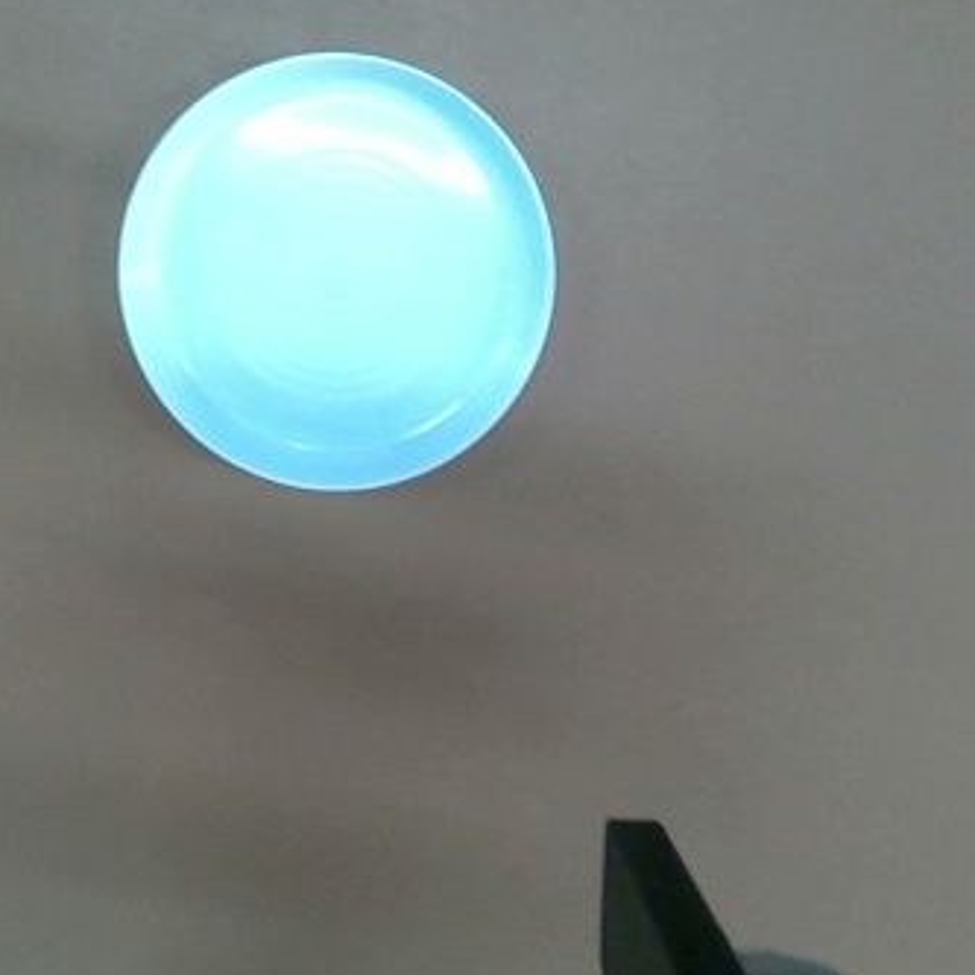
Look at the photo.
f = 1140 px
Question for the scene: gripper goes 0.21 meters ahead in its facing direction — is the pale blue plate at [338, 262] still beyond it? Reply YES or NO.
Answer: YES
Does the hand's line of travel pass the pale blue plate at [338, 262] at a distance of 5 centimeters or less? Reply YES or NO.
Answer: NO
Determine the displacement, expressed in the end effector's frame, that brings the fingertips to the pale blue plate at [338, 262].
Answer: right: 0.006 meters, then up: 0.096 meters, then forward: 0.346 meters
